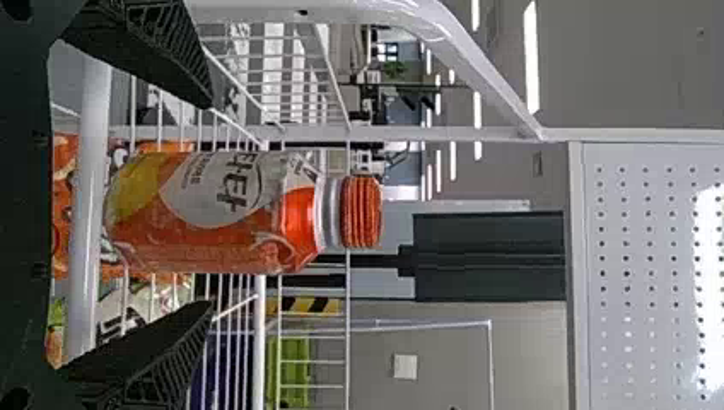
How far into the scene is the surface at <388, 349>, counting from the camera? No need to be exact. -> 200 centimeters
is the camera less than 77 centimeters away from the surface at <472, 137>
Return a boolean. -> True
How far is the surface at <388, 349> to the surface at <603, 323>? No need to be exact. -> 175 centimeters
